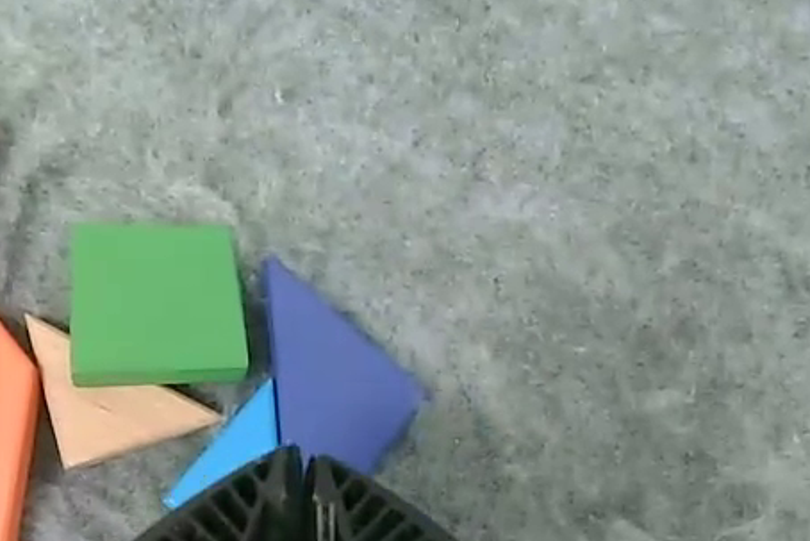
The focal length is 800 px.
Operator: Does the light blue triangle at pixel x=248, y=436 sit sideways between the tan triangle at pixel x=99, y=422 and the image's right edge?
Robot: yes
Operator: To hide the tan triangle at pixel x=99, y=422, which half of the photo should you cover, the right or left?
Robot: left
